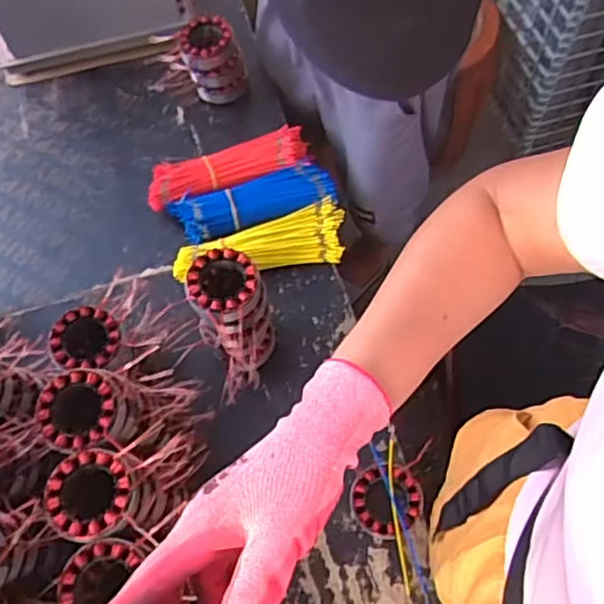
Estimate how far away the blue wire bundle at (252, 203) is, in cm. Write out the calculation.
Edge pixels: (179, 224), (332, 178)
Physical span: about 24.3 cm
Span in pixels = sqrt((332 - 179)^2 + (224 - 178)^2) = 160 px
Focal length: about 640 px
Depth = focal length * physical span / span in pixels = 640 * 24.3 / 160 = 97.2 cm
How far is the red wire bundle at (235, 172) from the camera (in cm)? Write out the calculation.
Edge pixels: (147, 196), (305, 142)
Physical span: about 26.3 cm
Span in pixels = sqrt((305 - 147)^2 + (196 - 142)^2) = 167 px
Depth = focal length * physical span / span in pixels = 640 * 26.3 / 167 = 100.8 cm
